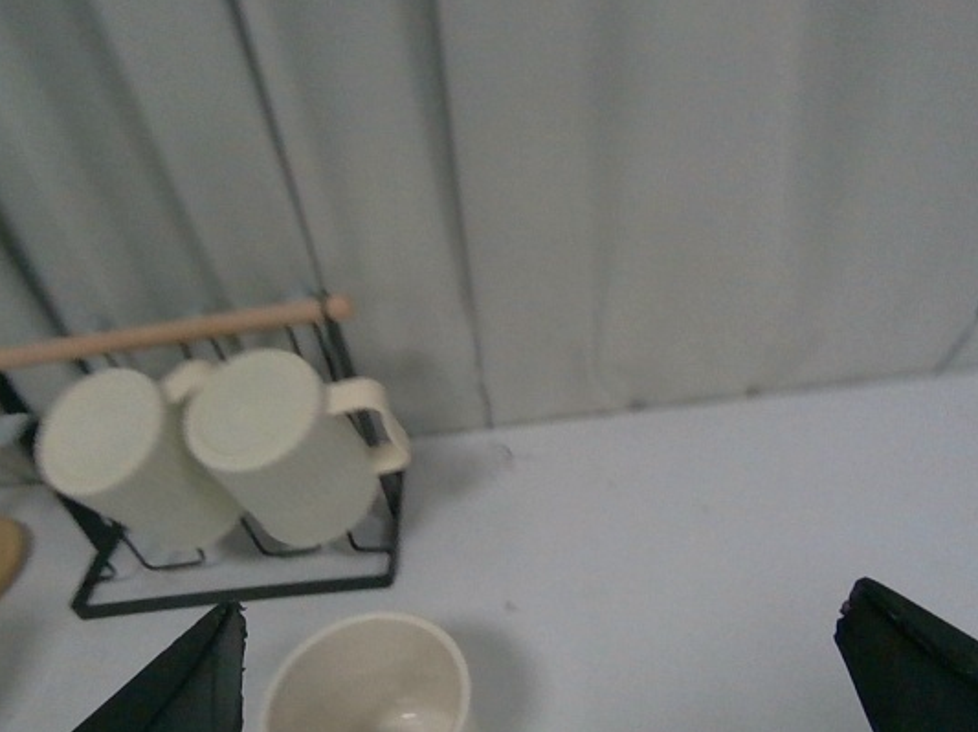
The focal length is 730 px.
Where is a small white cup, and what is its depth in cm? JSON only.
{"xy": [112, 452], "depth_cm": 37.8}
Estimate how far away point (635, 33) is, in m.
0.37
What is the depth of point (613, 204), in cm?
43.4
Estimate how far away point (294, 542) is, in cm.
43.6
